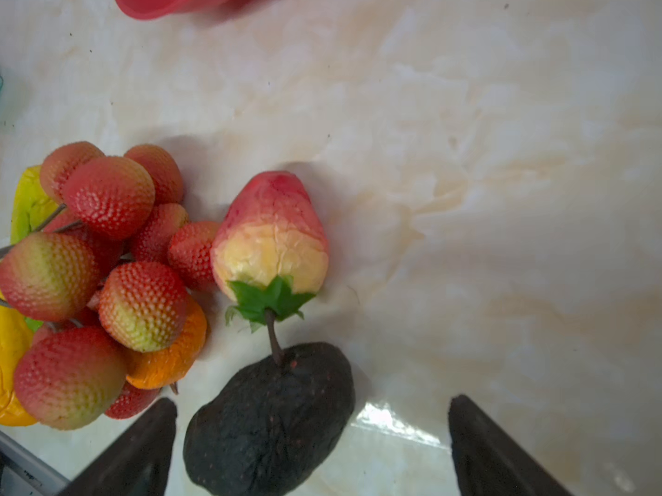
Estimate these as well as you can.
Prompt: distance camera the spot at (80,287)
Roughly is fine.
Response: About 13 centimetres

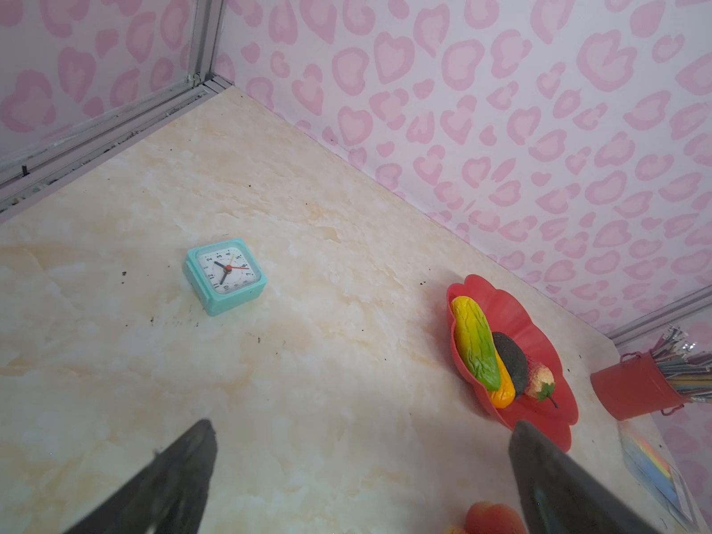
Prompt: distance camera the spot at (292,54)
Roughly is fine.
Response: About 55 centimetres

